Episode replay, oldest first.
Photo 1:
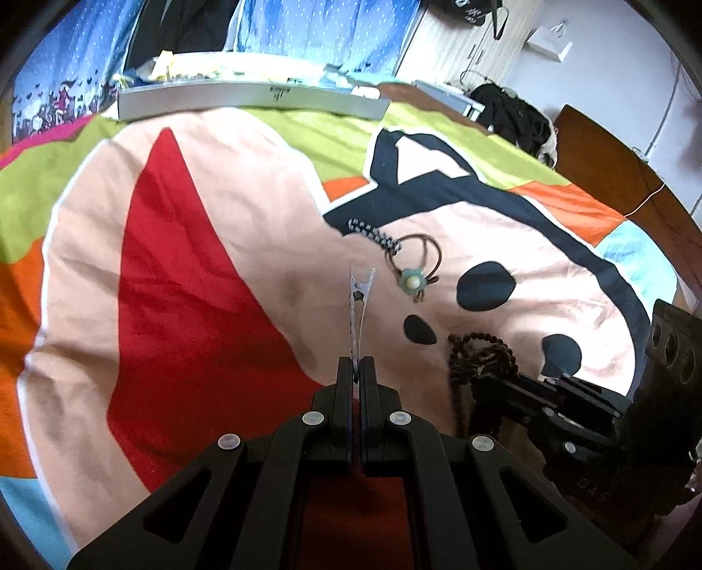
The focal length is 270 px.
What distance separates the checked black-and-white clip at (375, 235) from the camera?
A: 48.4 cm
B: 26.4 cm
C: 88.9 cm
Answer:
B: 26.4 cm
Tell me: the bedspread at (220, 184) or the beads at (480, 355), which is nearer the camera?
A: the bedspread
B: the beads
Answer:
B: the beads
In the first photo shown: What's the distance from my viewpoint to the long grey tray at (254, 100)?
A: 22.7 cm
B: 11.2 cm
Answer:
A: 22.7 cm
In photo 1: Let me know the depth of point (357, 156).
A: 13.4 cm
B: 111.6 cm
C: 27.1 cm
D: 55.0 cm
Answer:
C: 27.1 cm
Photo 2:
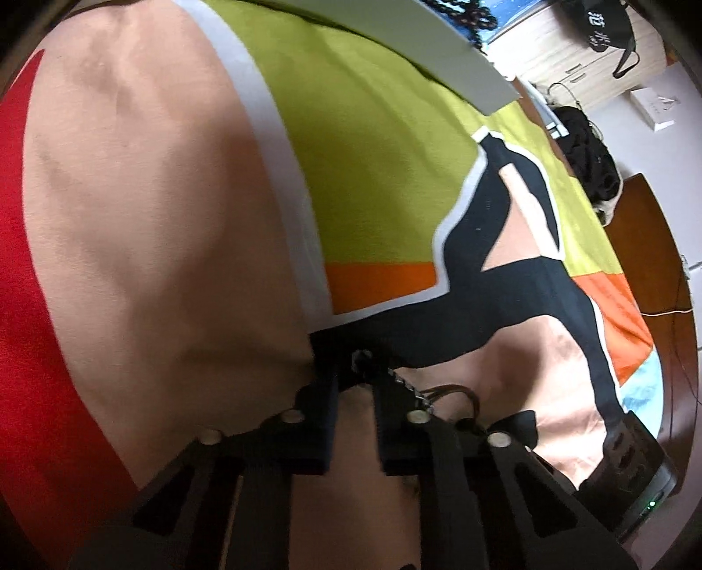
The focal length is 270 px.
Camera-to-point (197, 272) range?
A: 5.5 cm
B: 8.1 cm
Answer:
B: 8.1 cm
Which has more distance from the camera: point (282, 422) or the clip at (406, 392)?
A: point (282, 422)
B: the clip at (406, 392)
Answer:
B: the clip at (406, 392)
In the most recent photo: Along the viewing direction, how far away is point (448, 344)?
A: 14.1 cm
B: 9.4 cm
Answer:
A: 14.1 cm
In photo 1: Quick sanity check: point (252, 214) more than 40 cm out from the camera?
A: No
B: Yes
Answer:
A: No
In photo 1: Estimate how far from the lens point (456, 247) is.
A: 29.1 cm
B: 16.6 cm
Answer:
A: 29.1 cm
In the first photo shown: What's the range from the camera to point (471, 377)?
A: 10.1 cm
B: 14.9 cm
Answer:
B: 14.9 cm
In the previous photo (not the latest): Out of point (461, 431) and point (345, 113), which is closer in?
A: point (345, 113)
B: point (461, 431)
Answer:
B: point (461, 431)
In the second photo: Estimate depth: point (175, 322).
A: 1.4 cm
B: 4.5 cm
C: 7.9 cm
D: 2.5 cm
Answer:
C: 7.9 cm
